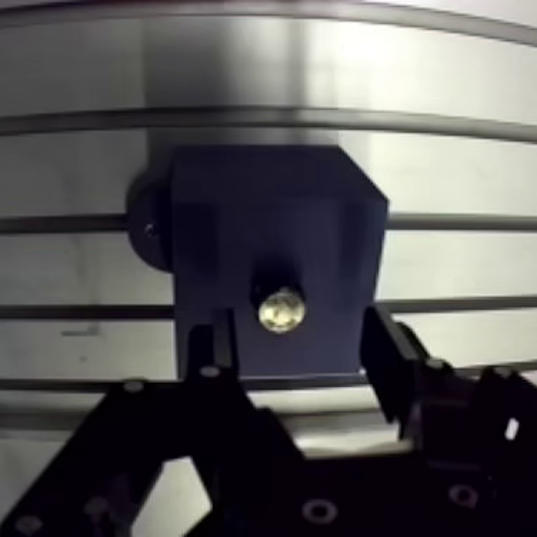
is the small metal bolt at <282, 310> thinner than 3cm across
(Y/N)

Y

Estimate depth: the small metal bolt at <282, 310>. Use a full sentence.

From the lens, the small metal bolt at <282, 310> is about 19.0cm away.

